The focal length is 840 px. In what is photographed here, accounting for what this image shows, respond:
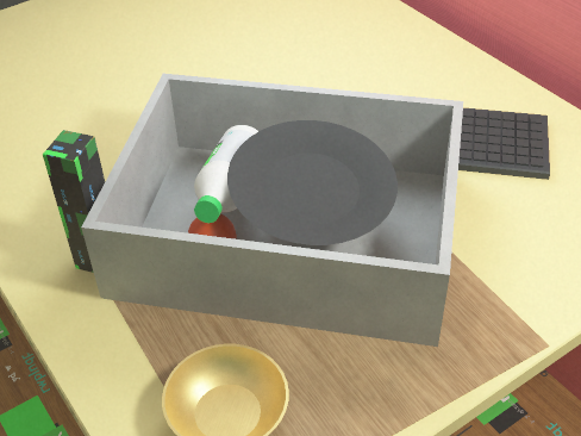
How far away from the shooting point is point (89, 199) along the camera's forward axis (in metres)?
0.95

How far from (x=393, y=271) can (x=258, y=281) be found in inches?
5.98

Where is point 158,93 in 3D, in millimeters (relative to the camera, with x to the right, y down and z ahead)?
(-173, -163, 1092)

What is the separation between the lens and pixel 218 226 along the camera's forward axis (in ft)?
3.28

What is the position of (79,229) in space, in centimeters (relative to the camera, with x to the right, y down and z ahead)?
(-24.8, 1.3, 97.6)

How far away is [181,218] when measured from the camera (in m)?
1.09

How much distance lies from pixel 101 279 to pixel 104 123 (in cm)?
35.3

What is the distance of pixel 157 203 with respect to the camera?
1112mm

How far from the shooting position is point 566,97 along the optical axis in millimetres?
1314

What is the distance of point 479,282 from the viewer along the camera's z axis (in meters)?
1.00

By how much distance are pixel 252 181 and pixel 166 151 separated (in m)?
0.19

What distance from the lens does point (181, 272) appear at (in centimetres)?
93.5

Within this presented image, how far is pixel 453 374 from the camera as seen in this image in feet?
2.99

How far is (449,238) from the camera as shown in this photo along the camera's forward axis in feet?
2.92

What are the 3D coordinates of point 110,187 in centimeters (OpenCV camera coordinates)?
(-20.9, -3.5, 96.1)

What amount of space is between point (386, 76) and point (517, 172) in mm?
288
